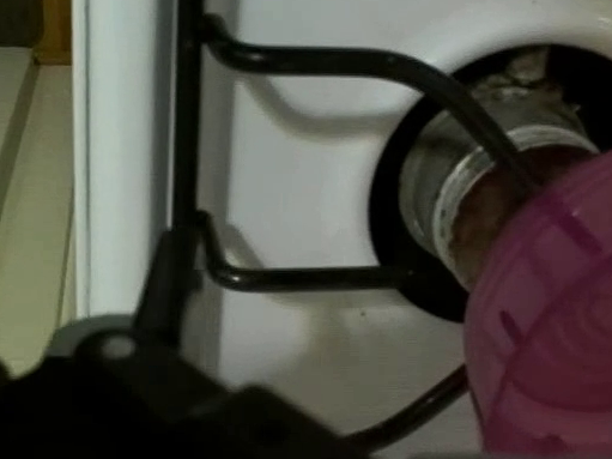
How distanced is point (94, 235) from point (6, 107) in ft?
2.36

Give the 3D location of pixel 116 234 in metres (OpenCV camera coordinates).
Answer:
(-0.053, 0.001, 0.244)

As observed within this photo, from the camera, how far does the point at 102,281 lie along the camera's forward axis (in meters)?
0.25

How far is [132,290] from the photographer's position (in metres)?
0.25

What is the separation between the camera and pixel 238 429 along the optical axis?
0.09 metres

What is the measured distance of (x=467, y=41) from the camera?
0.848 feet

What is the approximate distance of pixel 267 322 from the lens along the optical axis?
292 millimetres

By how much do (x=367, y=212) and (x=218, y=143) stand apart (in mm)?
54

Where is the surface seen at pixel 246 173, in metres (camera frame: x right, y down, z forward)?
(-0.018, -0.017, 0.264)

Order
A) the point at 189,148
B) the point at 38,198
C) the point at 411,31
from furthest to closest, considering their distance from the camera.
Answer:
the point at 38,198
the point at 411,31
the point at 189,148

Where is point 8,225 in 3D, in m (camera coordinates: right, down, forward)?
(-0.246, -0.003, 0.720)

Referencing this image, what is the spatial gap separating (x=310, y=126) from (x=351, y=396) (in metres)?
0.10

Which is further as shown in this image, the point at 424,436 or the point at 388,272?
the point at 424,436

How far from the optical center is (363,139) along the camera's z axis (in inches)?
10.51

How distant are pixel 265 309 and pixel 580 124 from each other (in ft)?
0.39

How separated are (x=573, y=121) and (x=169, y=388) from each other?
0.710 feet

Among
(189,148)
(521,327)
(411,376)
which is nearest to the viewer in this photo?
(521,327)

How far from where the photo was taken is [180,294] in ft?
0.43

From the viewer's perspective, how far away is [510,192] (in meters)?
0.27

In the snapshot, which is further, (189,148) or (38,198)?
(38,198)

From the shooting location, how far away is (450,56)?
0.26 metres

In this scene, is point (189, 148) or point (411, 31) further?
point (411, 31)

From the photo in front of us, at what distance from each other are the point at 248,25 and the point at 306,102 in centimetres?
2.9
